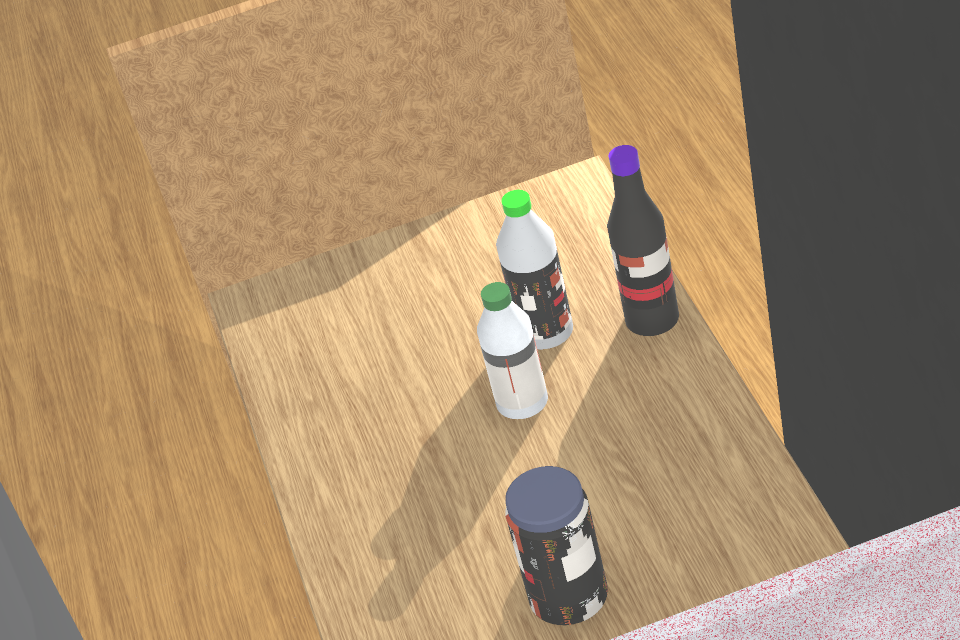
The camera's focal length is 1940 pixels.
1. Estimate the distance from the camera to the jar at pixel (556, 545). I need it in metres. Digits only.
1.77
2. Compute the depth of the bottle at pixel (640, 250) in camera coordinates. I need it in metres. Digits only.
2.04
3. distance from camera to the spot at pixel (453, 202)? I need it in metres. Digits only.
2.44
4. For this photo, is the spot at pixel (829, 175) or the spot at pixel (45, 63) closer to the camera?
spot at pixel (829, 175)
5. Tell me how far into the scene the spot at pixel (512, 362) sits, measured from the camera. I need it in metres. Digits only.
2.01
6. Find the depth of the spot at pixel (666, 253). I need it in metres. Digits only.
2.06
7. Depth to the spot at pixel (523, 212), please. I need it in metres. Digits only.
2.03
